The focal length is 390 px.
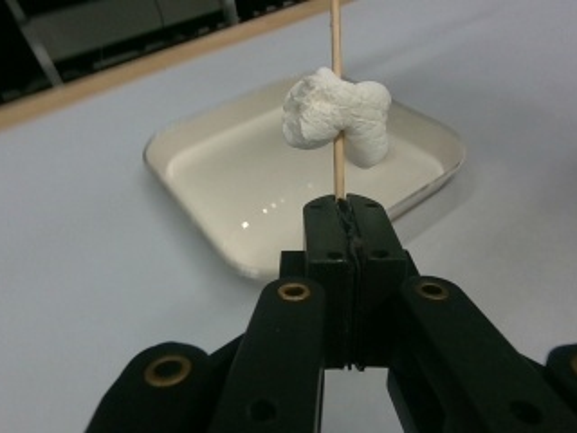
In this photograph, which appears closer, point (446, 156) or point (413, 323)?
point (413, 323)

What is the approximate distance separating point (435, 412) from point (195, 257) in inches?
6.17

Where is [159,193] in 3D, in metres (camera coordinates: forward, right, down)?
(0.239, -0.078, -0.014)

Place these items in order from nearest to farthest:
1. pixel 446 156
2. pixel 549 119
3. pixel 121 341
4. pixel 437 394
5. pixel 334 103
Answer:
pixel 437 394 → pixel 334 103 → pixel 121 341 → pixel 446 156 → pixel 549 119

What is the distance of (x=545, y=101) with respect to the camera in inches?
10.57

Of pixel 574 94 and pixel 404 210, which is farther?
pixel 574 94

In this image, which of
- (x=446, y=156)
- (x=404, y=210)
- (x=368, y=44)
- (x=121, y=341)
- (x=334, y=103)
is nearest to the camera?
(x=334, y=103)

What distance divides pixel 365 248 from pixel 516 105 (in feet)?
0.827

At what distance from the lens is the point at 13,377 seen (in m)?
0.164

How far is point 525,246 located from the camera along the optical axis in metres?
0.183

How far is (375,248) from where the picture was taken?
0.263ft

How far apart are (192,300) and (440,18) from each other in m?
0.374

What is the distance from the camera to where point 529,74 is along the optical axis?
297 mm

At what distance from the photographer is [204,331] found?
170 millimetres

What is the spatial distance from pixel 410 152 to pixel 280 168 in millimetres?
81

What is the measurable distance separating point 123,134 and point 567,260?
289 mm

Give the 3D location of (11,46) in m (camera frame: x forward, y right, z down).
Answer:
(1.381, -0.965, -0.595)

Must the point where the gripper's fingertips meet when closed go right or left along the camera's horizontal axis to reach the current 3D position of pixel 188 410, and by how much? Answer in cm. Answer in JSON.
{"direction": "left", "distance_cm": 2.7}

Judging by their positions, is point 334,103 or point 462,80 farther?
point 462,80

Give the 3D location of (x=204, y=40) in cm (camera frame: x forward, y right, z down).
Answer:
(46.3, -9.9, -20.8)

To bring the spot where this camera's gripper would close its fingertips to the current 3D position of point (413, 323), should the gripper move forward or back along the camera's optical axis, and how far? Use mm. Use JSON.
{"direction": "back", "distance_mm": 46}

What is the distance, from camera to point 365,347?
81 millimetres

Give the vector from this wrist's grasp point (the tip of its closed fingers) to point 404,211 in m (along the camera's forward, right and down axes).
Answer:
(0.090, 0.046, -0.009)

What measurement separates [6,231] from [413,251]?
0.228m

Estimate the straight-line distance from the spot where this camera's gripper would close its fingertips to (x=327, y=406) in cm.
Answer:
7.0

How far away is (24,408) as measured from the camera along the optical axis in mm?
154

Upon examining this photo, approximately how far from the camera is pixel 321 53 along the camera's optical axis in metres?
0.359
